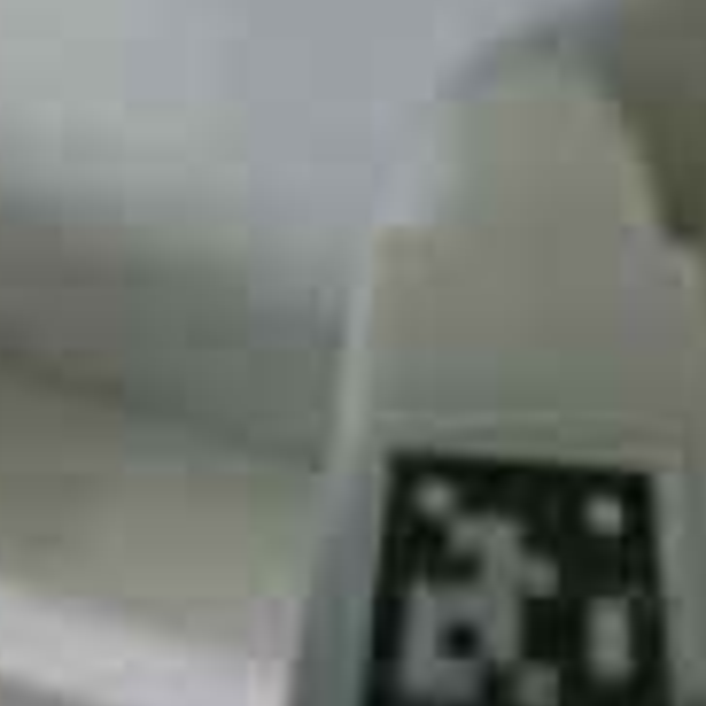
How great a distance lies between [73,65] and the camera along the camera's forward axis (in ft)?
0.468

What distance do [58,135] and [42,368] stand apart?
0.70 inches

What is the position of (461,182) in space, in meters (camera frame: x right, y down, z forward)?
(0.011, -0.010, 0.125)

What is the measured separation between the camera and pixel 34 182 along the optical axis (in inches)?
5.79

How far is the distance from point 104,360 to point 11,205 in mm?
15

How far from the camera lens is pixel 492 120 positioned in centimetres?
13.1

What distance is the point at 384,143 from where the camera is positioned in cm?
14.2

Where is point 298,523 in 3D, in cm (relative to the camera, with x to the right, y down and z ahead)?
(-0.6, 1.1, 14.6)

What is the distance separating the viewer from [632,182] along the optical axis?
0.425 ft

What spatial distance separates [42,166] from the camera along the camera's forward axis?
14.6cm

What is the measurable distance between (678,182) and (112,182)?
66 mm

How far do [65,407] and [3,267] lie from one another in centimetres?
1.2

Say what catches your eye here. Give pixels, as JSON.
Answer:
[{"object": "leg", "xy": [523, 453]}]

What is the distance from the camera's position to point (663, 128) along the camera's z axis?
138 mm

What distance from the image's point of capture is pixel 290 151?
0.143 meters
